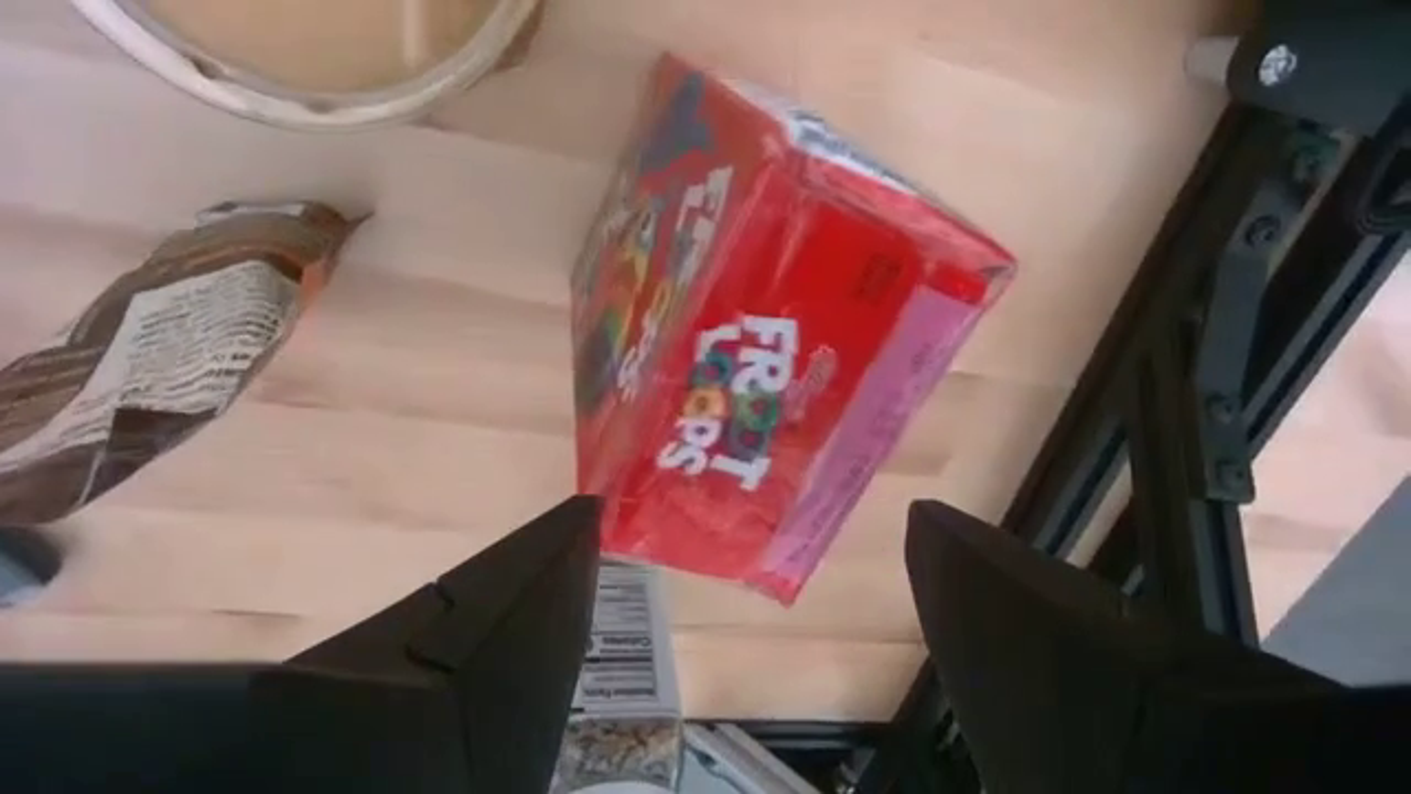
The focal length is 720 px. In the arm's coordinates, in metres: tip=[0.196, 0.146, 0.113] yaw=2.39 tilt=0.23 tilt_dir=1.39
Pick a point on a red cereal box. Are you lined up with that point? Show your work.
Red cereal box: pixel (759, 362)
Where the gripper would land: (763, 501)
Offset right in the image ~ -0.002 m
Offset up in the image ~ 0.024 m
Image right, in the arm's axes = (cos(yaw), sin(yaw)) = (cos(2.39), sin(2.39)) = (-0.731, 0.683)
Image up, in the arm's axes = (-sin(yaw), cos(yaw)) = (-0.683, -0.731)
Move = offset right * image right + offset up * image up = -0.002 * (-0.731, 0.683) + 0.024 * (-0.683, -0.731) = (-0.015, -0.019) m
Goal = tip + move = (0.196, 0.146) + (-0.015, -0.019) = (0.181, 0.127) m
Distance to move = sqrt((-0.015)**2 + (-0.019)**2) = 0.024 m
Lined up (within 0.02 m)? 0.024 >= 0.02, so no
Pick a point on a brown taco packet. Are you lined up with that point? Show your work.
Brown taco packet: pixel (153, 362)
Where the gripper would land: (763, 501)
Offset right in the image ~ -0.110 m
Offset up in the image ~ 0.008 m
Image right, in the arm's axes = (cos(yaw), sin(yaw)) = (cos(2.39), sin(2.39)) = (-0.731, 0.683)
Image up, in the arm's axes = (-sin(yaw), cos(yaw)) = (-0.683, -0.731)
Move = offset right * image right + offset up * image up = -0.110 * (-0.731, 0.683) + 0.008 * (-0.683, -0.731) = (0.075, -0.081) m
Goal = tip + move = (0.196, 0.146) + (0.075, -0.081) = (0.271, 0.065) m
Distance to move = sqrt(0.075**2 + (-0.081)**2) = 0.110 m
Lined up (within 0.02 m)? 0.110 >= 0.02, so no
